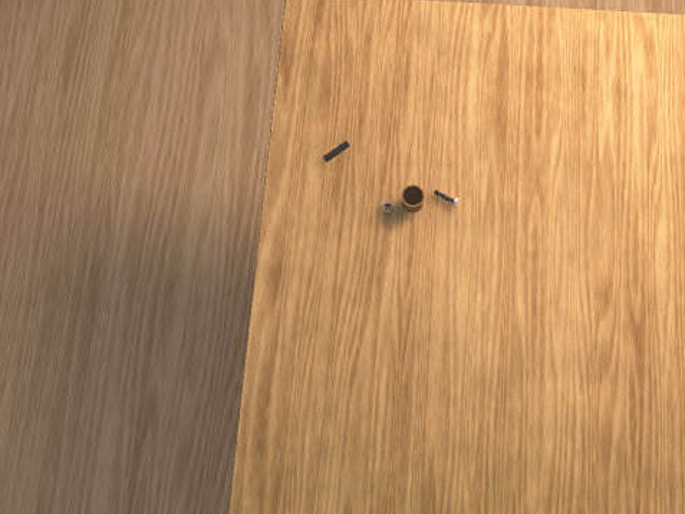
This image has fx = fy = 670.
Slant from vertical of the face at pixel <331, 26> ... 90 degrees
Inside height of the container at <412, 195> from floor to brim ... 27 millimeters
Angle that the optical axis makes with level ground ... 73 degrees
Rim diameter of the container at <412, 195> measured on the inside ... 30 millimeters
